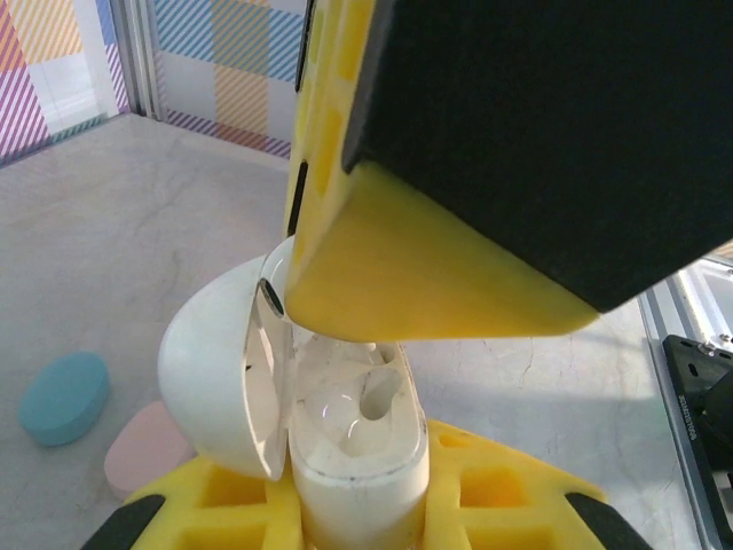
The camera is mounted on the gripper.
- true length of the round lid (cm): 3.1
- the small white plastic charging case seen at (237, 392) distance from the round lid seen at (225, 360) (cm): 0.5
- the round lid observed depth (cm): 5.8
